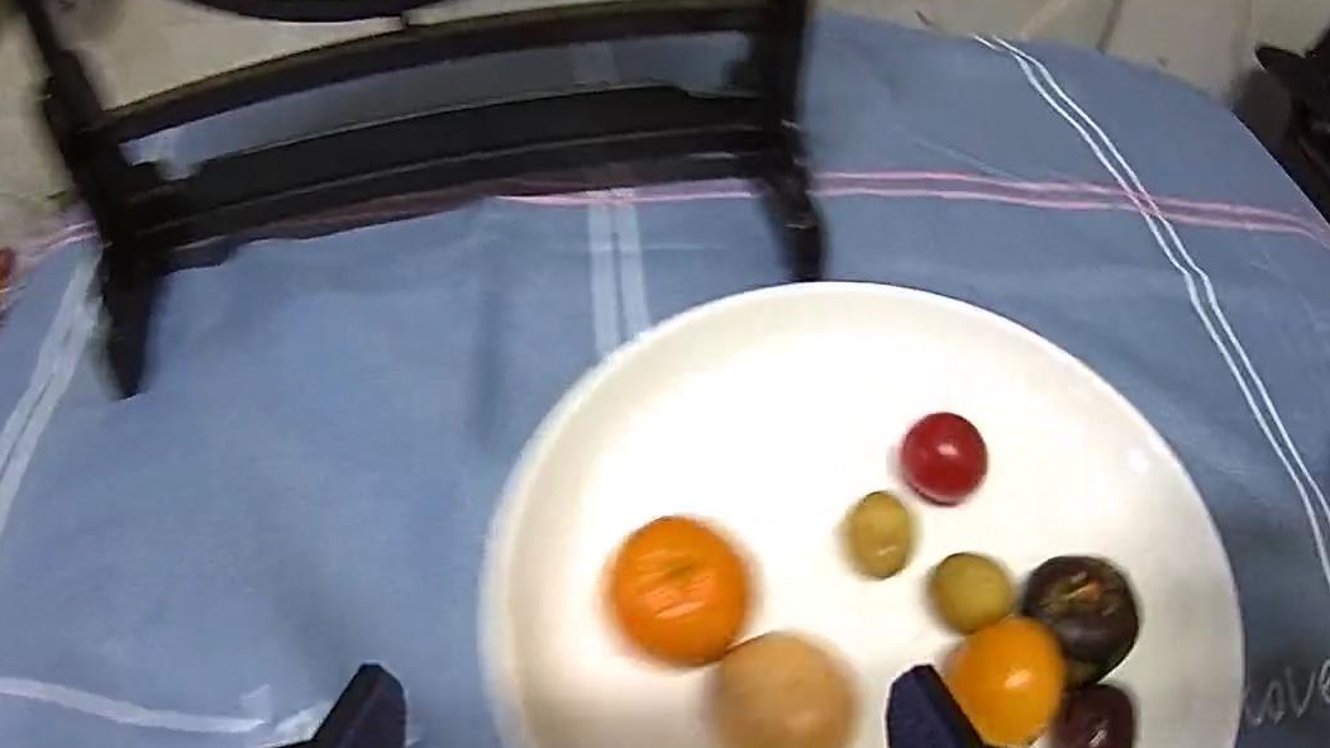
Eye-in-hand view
### Scanning the photo from the right edge inward, does the dark purple fruit at x=1083, y=603 show up later than the mandarin at x=678, y=586?
no

### Suppose someone pokes the black stand at x=442, y=122 so it slides left in the picture; does it go away from the centre or toward the centre of the frame?
away from the centre

### Rejecting the object shown higher in the frame, which of the dark purple fruit at x=1083, y=603 or the red tomato at x=944, y=460 would be chosen?
the dark purple fruit

### If the box drawn around the dark purple fruit at x=1083, y=603 is expanded until it covers the mandarin at x=678, y=586 too, which vertical edge of the box stays where it was, the left or right one?
right

